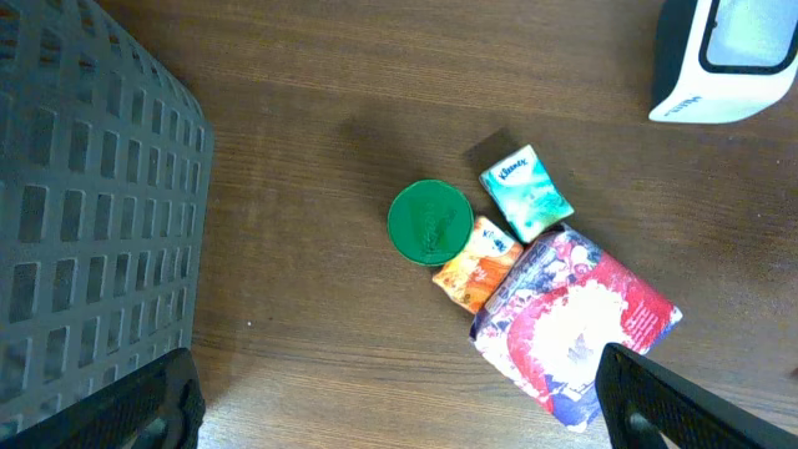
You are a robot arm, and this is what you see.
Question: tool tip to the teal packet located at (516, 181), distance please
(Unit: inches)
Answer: around 11.6in

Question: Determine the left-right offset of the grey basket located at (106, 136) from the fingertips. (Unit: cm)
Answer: left 17.6cm

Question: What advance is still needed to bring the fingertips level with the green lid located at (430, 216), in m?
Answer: around 0.210m

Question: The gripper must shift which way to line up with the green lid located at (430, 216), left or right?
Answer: right

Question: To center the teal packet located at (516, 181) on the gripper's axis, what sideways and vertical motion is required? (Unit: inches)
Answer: right 4.1in, down 2.0in

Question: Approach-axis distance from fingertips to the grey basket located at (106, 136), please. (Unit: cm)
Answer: around 16.8cm

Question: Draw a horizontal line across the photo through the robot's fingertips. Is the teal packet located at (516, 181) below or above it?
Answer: above

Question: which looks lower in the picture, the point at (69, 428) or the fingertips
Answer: the point at (69, 428)

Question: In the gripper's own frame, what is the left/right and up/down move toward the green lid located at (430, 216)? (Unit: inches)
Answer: right 0.9in, down 2.3in

